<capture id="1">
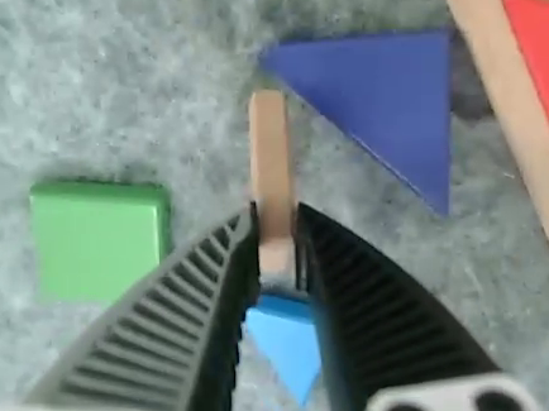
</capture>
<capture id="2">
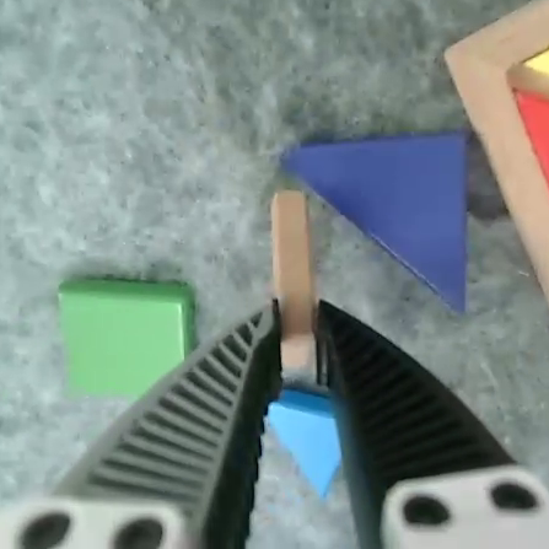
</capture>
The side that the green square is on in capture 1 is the left.
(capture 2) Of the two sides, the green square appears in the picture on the left.
